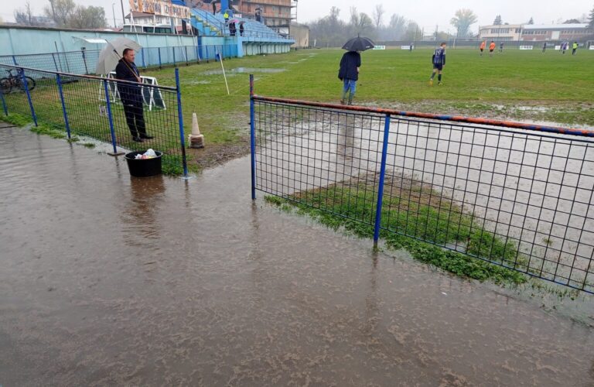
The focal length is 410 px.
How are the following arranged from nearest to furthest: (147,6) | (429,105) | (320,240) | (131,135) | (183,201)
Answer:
1. (320,240)
2. (183,201)
3. (131,135)
4. (429,105)
5. (147,6)

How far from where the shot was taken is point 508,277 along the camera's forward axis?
3705 millimetres

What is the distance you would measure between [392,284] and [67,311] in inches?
107

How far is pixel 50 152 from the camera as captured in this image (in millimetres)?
7844

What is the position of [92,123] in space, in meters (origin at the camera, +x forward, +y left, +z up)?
(9.92, 4.97, 1.70)

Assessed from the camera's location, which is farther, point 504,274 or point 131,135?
point 131,135

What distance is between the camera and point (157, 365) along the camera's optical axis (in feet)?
9.01

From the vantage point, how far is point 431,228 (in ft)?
15.0

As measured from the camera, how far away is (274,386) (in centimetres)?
258

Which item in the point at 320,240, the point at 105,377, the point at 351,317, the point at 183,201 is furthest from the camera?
the point at 183,201

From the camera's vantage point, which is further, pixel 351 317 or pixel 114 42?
pixel 114 42

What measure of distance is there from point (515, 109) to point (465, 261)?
10240 millimetres

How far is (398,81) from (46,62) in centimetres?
1682

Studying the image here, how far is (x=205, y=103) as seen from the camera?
13.5 m

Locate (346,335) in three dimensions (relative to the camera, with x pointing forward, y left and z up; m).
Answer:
(3.03, -0.36, -1.05)

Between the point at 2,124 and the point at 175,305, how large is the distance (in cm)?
1018

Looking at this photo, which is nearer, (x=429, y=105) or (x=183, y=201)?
(x=183, y=201)

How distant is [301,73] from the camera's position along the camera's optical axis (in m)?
24.8

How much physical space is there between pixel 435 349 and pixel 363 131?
7.71 m

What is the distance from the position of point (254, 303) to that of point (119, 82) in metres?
5.37

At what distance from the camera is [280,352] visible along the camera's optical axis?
9.37ft

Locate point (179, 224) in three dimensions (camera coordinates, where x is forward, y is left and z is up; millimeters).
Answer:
(4859, 1403, -363)

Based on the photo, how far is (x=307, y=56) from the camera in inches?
2003
